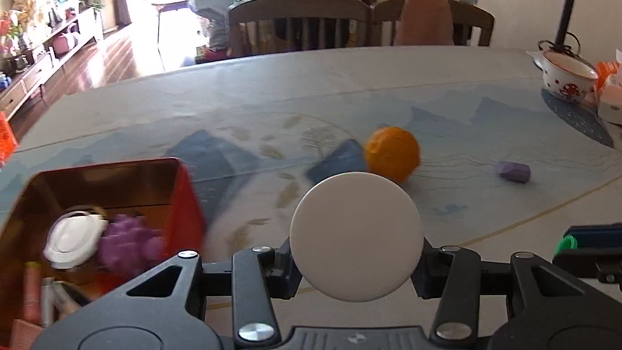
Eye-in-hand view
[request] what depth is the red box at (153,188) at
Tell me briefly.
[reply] Its depth is about 262 millimetres.
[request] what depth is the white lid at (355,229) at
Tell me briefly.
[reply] Its depth is about 104 millimetres.
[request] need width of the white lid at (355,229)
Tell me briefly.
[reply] Looks like 42 millimetres.
